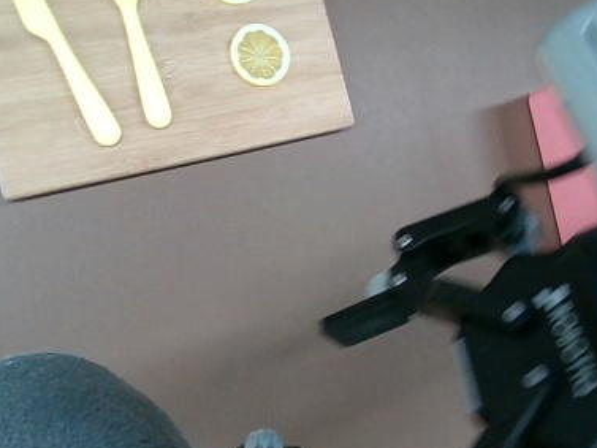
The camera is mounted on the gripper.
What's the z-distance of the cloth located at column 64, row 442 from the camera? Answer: 161 millimetres
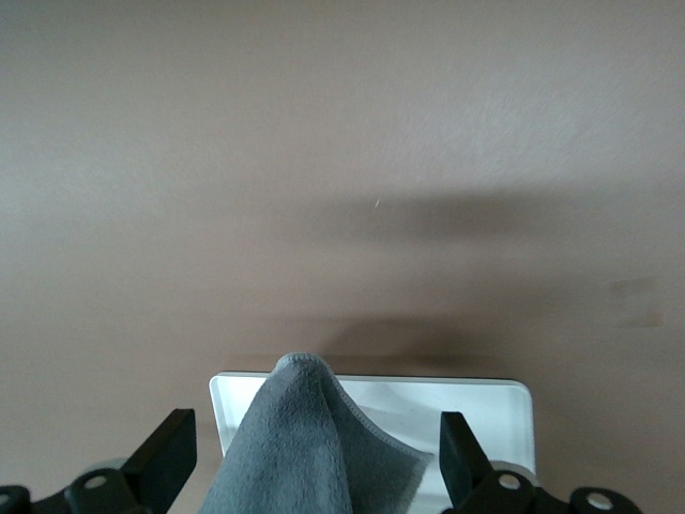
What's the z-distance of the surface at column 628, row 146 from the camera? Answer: 227 millimetres
